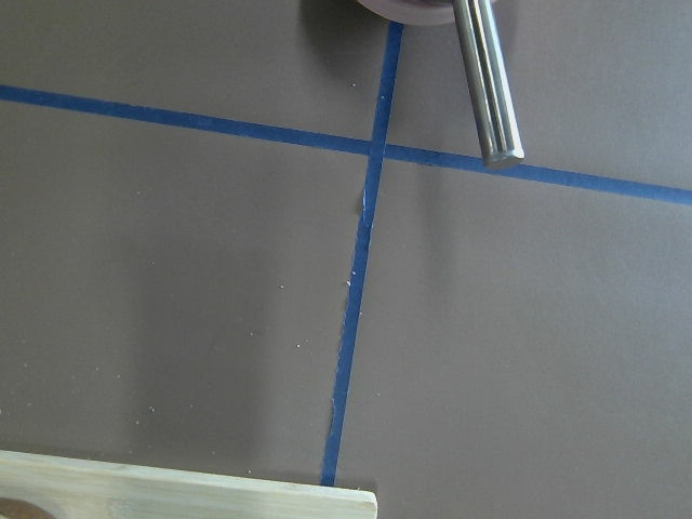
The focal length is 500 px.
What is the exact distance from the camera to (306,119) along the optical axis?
349 mm

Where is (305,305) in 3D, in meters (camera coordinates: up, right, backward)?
(-0.034, -0.030, -0.352)

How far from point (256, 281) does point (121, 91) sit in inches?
6.32

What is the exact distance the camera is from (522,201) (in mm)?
355

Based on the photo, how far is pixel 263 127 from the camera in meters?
0.35

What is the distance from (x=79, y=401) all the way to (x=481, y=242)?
30.4 centimetres

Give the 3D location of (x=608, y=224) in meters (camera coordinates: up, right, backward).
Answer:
(0.024, 0.187, -0.358)

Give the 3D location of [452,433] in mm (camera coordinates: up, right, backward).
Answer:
(-126, 75, -358)

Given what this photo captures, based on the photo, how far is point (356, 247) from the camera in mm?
352

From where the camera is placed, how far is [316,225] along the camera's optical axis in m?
0.35

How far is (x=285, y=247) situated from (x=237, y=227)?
3.6 cm

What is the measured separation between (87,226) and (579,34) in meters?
0.37

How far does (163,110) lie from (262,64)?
7.5cm

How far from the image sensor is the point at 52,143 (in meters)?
0.34

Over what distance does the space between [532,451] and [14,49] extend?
460mm

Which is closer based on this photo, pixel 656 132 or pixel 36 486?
pixel 36 486

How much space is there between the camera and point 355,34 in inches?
13.70

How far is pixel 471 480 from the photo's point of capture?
0.36 meters

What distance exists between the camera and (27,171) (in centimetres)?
34.4
